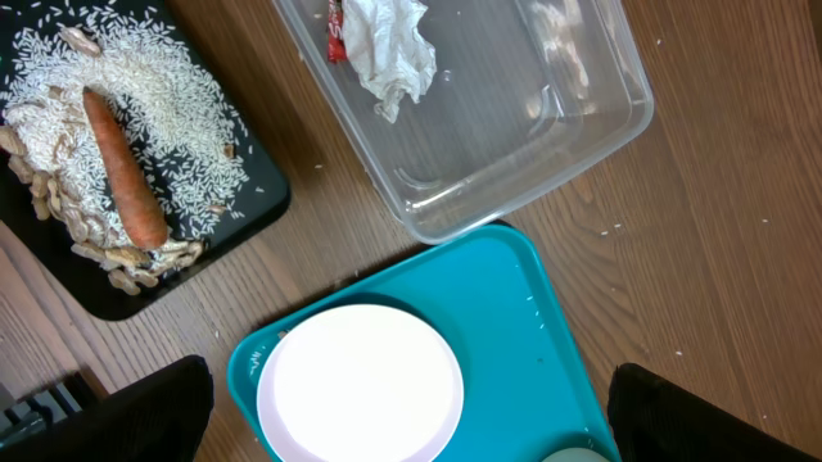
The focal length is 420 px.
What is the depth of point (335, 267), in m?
0.374
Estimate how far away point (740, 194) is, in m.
0.411
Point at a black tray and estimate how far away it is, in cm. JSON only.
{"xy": [44, 236], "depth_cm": 31.5}
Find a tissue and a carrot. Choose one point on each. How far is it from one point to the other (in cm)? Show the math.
Tissue: at (389, 51), depth ≈ 29.8 cm
Carrot: at (135, 200), depth ≈ 31.8 cm
Gap in the image plane ≈ 22.3 cm
Depth gap = 31.8 − 29.8 = 2.0 cm
Straight-line distance = √(gap in the image plane² + depth gap²) = √(22.3² + 2.0²) = 22.4 cm
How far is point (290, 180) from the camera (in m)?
0.355
